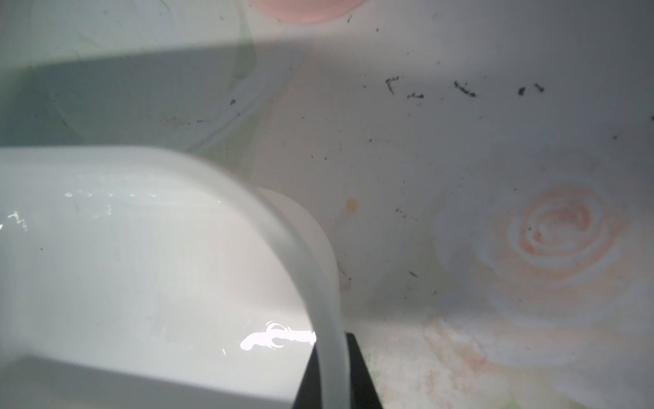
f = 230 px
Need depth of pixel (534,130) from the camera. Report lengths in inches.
About 3.9 inches from the camera.
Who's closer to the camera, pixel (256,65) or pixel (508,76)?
Pixel (508,76), I think.
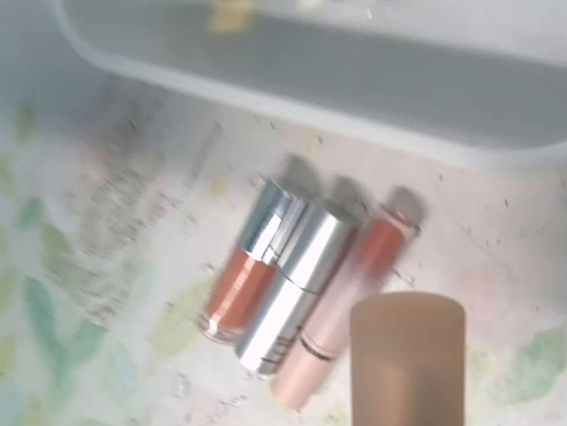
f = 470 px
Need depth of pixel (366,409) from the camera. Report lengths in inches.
About 2.9 inches from the camera.
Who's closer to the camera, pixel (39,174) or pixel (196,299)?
Pixel (196,299), I think.
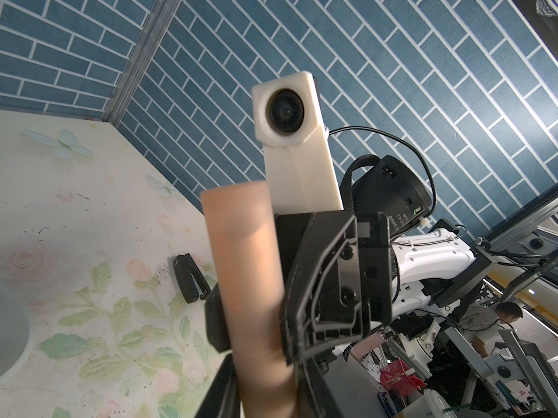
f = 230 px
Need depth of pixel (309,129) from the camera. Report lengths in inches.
About 5.1 inches from the camera.
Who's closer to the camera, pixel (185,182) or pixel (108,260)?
Pixel (108,260), I think.
